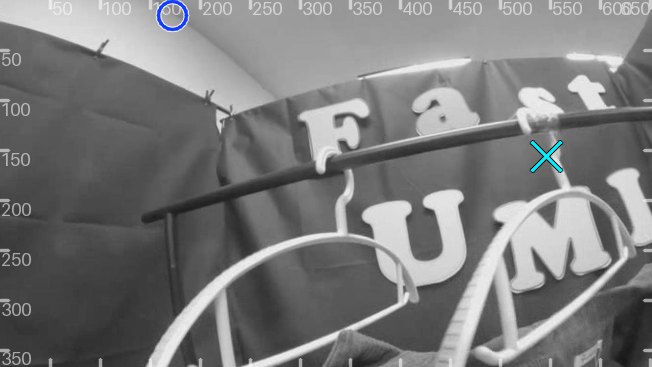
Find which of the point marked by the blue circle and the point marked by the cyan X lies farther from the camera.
The point marked by the blue circle

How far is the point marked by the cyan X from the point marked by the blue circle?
2.45 m

